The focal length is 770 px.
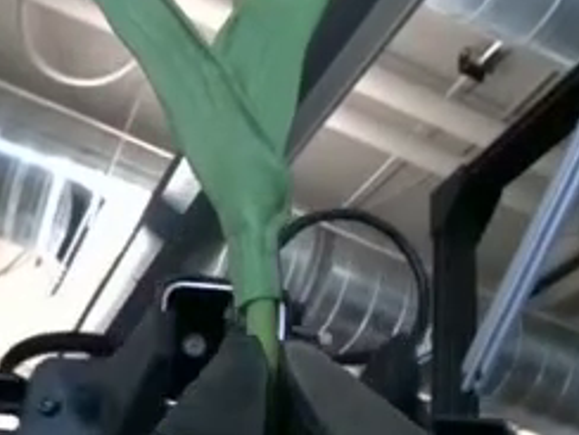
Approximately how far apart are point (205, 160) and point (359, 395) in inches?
2.00

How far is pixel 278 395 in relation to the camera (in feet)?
0.30

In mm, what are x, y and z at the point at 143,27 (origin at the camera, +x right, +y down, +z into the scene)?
(-25, -32, 130)

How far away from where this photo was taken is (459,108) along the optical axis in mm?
2992

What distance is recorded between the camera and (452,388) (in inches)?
29.09

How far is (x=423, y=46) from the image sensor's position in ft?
9.57

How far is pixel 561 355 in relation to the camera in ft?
11.74

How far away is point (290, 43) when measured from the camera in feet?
0.42

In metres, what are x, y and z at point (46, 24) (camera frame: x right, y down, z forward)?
(-0.972, -0.766, 3.001)

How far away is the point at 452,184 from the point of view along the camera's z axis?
887 millimetres

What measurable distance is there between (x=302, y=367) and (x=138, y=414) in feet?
0.28

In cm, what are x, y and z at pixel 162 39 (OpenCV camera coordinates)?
(-2.1, -3.0, 12.8)

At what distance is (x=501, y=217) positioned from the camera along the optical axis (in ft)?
3.24

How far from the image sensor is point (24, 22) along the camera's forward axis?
2979 mm
